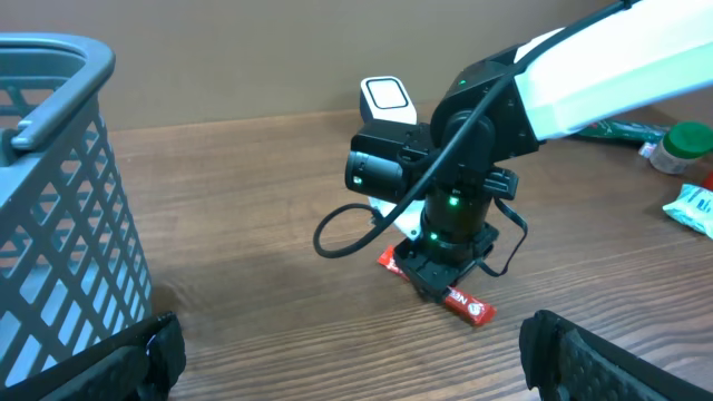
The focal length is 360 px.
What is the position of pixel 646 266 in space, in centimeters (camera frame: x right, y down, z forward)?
(40.6, 9.2, 50.4)

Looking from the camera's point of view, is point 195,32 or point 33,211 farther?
point 195,32

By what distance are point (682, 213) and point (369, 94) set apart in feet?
1.829

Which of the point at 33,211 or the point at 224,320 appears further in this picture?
the point at 224,320

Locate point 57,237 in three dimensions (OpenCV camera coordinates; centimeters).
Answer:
(-19.3, 2.3, 22.9)

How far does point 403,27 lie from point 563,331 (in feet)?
2.457

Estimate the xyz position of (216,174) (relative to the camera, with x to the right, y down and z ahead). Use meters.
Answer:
(-0.239, -0.046, 0.606)

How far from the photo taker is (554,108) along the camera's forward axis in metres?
0.223

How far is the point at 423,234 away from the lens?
36.0cm

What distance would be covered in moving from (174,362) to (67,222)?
21.2 centimetres

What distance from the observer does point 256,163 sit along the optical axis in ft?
2.081

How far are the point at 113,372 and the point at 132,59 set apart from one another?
27.98 inches

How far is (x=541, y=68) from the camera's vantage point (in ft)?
0.712

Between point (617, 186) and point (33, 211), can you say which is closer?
point (33, 211)

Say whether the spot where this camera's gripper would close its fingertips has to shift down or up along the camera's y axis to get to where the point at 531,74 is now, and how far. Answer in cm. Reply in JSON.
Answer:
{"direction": "up", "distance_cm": 11.2}

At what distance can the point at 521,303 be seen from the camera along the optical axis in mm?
446

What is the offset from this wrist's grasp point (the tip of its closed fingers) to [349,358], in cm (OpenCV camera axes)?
(-0.9, 13.2, 28.7)

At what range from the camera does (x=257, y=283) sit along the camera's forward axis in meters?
0.446

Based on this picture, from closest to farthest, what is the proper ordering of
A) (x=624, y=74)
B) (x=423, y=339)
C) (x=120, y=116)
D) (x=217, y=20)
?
(x=624, y=74) → (x=423, y=339) → (x=217, y=20) → (x=120, y=116)

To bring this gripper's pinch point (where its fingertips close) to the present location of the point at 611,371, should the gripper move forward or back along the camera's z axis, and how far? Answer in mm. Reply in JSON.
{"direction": "back", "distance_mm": 30}

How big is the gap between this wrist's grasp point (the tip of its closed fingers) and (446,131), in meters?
0.185

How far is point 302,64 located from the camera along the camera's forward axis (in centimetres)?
71.2

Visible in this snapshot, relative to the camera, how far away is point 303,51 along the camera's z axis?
699 mm

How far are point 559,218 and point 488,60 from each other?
40.2 cm

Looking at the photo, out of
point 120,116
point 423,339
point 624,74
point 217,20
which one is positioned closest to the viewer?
point 624,74

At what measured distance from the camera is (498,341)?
1.333 feet

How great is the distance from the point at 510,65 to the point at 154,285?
444 millimetres
